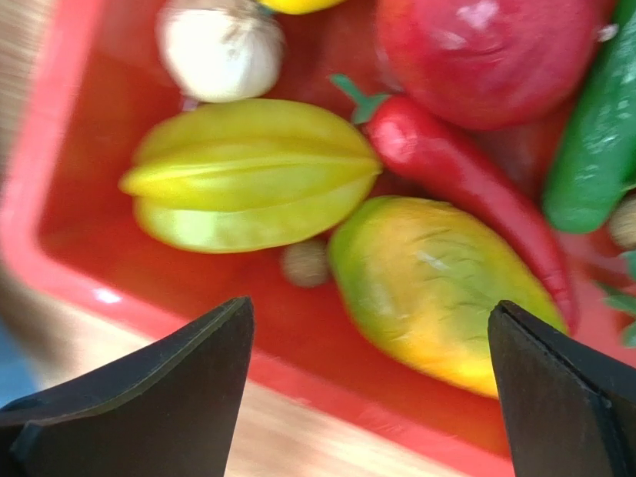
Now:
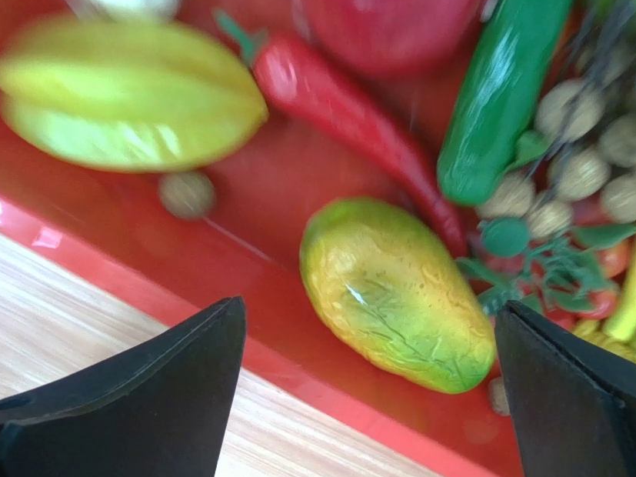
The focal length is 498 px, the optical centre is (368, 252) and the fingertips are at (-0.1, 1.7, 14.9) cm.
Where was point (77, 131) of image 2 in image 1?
[202, 222]
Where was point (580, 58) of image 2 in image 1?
out of view
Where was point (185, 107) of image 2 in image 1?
[300, 180]
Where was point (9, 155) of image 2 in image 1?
[143, 257]
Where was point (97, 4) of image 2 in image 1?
[204, 101]
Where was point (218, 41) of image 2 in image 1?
[326, 111]
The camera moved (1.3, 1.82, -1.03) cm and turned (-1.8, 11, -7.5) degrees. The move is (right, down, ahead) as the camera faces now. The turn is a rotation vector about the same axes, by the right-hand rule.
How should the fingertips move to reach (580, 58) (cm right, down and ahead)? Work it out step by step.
In image 1: out of view, so can't triangulate
Estimated depth ≈ 19.9 cm
Right of the camera = (x - centre x) × depth / focal length = (580 - 368) × 19.9 / 498 = 8.5 cm
Down from the camera = (y - centre y) × depth / focal length = (58 - 252) × 19.9 / 498 = -7.8 cm
From the fingertips = (right, down, depth) - fingertips = (8.5, -7.8, 19.9) - (-0.1, 1.7, 14.9) = (8.6, -9.5, 5.0) cm
Between the fingers? no
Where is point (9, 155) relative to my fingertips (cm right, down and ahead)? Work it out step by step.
In image 1: (143, 257)
Lens distortion: small
With the camera's turn undone = (143, 257) rotated by (1.8, -11, 7.5) degrees = (18, 201)
Parallax in y = 201 - 155 = 46 px
Pixels from centre = 201 - 252 = -51 px
Depth = (focal length × move down - pixels from centre × move ahead) / parallax = (498 × 1.82 - (-51) × (-1.03)) / 46 = (906.36 - 52.53) / 46 = 853.83 / 46 = 18.6 cm
Right of the camera ≈ -13.6 cm
Down from the camera ≈ -3.7 cm
From the fingertips = (right, down, depth) - fingertips = (-13.6, -3.7, 18.6) - (-0.1, 1.7, 14.9) = (-13.5, -5.4, 3.7) cm
Between the fingers? no
